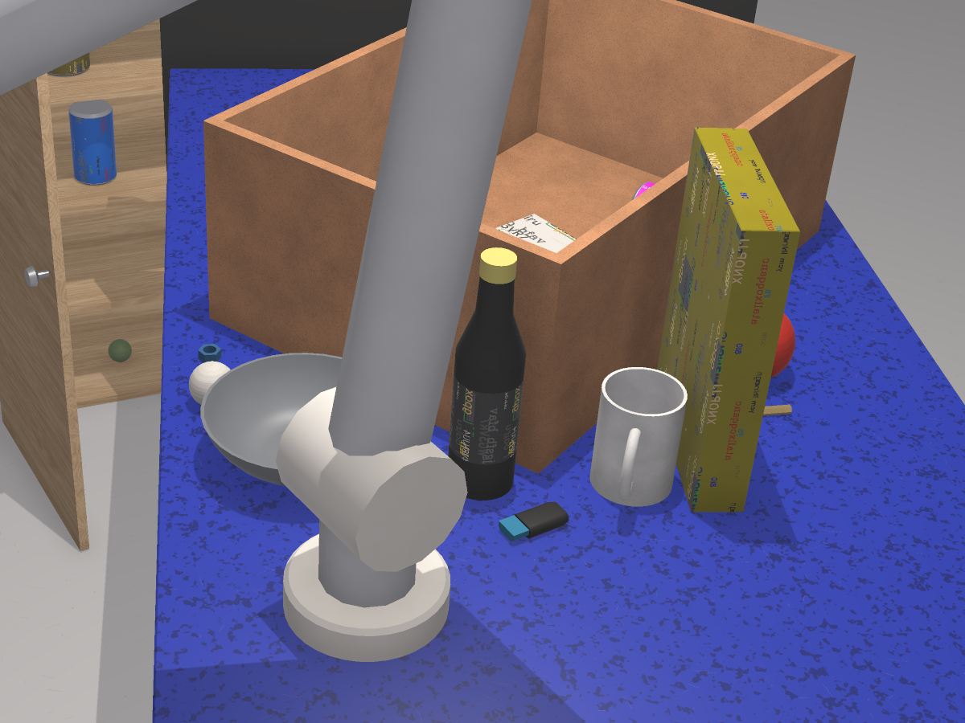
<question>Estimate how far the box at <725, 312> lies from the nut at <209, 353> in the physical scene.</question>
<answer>0.54 m.</answer>
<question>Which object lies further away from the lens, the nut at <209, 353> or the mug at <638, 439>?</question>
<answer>The nut.</answer>
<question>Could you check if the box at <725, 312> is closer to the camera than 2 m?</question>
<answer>Yes.</answer>
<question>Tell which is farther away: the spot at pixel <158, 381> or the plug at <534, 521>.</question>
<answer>The spot at pixel <158, 381>.</answer>
